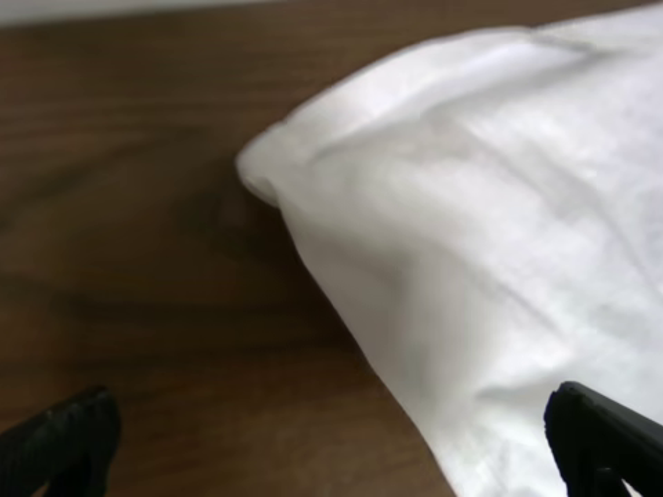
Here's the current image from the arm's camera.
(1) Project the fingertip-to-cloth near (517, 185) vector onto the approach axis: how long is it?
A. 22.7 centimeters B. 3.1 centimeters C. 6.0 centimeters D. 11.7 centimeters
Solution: D. 11.7 centimeters
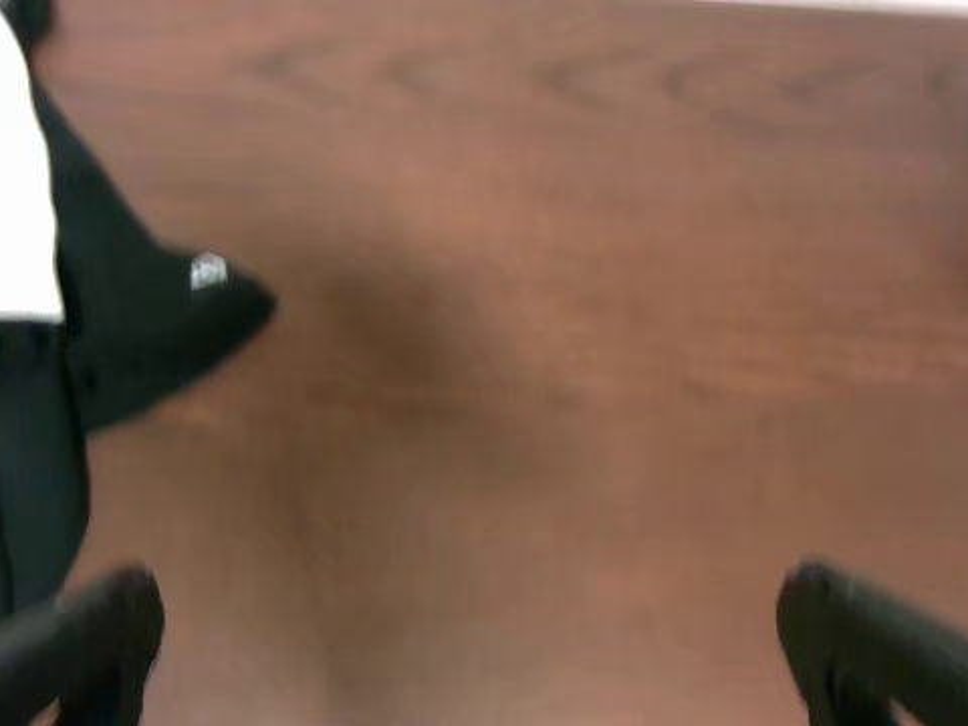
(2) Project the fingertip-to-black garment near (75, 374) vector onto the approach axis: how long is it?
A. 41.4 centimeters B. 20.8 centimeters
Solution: B. 20.8 centimeters
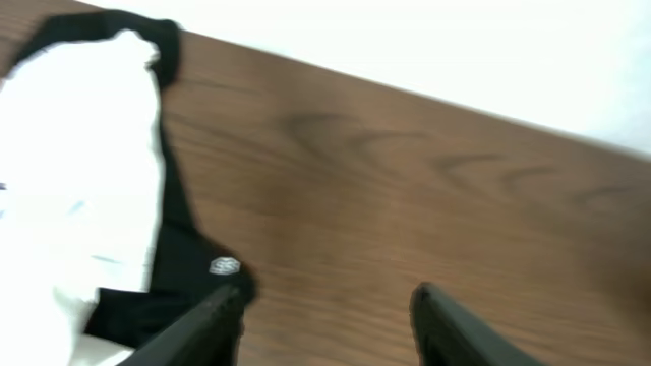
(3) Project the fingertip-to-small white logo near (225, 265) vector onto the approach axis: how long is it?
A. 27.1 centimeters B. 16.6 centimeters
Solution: B. 16.6 centimeters
